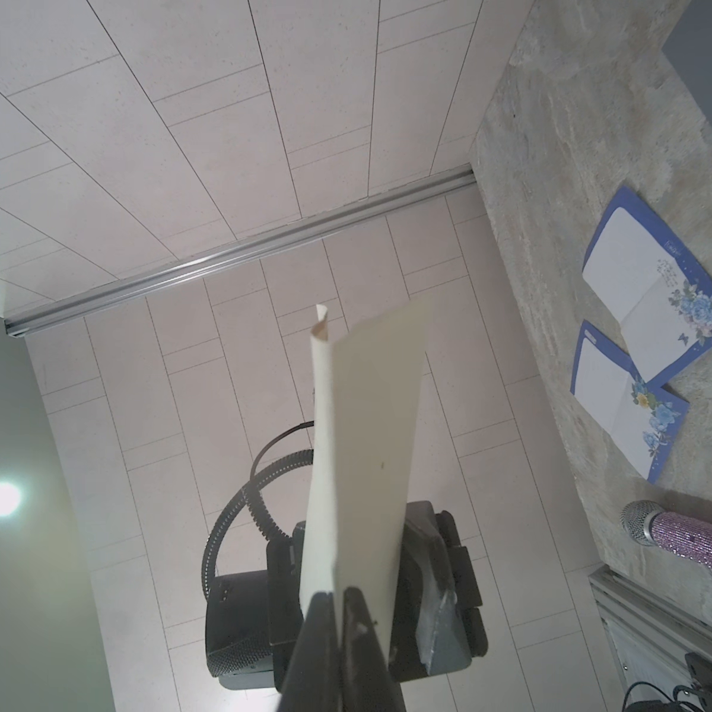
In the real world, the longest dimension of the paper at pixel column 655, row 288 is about 17 cm.
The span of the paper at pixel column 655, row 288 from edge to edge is 11 cm.
